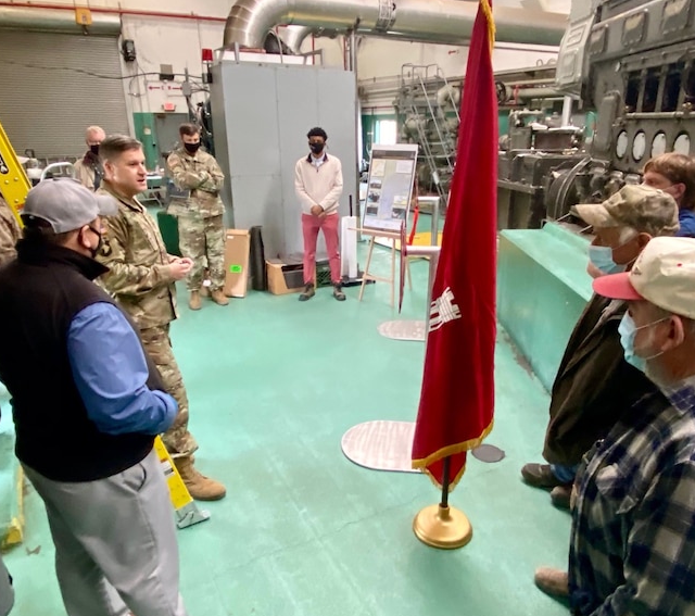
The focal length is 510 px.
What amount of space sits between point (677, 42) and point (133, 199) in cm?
372

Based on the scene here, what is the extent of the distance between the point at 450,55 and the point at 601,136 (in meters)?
8.30

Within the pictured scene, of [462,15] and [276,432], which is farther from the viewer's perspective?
[462,15]

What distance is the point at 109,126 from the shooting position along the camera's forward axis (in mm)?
11883

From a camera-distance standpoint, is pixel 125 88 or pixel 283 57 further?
pixel 125 88

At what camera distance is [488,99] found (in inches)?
75.1

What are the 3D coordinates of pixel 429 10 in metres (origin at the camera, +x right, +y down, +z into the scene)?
(1.31, -4.68, 8.10)

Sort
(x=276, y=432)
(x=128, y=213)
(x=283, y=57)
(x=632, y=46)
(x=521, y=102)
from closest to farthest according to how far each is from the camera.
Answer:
(x=128, y=213) → (x=276, y=432) → (x=632, y=46) → (x=283, y=57) → (x=521, y=102)

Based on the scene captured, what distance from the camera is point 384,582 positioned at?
2.14m

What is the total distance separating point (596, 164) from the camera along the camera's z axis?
4.76 m

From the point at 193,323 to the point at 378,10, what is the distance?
5.70m

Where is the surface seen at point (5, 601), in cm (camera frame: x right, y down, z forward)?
(-85, 73, 131)

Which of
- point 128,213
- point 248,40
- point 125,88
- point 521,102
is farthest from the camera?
point 125,88

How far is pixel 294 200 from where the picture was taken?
246 inches

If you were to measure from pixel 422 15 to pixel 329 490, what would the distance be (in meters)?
7.86

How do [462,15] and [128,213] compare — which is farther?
[462,15]

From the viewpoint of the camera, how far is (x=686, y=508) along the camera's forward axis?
2.67ft

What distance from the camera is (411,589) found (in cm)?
210

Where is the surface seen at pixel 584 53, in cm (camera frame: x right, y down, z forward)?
(233, -249, 493)

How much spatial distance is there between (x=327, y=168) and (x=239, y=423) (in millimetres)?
3189

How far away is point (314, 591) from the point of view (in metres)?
2.12

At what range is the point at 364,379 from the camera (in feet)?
12.8

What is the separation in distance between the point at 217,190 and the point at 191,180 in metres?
0.31
